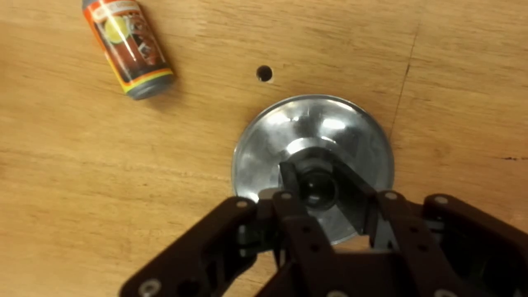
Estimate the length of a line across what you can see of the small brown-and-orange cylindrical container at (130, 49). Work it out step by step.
Physical size ≈ 2.8 cm
Edges: (105, 54), (151, 29)
Size in pixels = √((151 - 105)² + (54 - 29)²) = 52 px
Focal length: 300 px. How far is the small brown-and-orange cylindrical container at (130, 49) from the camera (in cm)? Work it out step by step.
Depth = focal length × physical size / size in pixels = 300 × 2.8 / 52 = 16.2 cm
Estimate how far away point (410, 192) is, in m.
0.187
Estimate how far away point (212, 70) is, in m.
0.183
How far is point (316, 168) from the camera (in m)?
0.161
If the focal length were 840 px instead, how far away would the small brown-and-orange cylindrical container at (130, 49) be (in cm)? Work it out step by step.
Depth = focal length × physical size / size in pixels = 840 × 2.8 / 52 = 45.2 cm
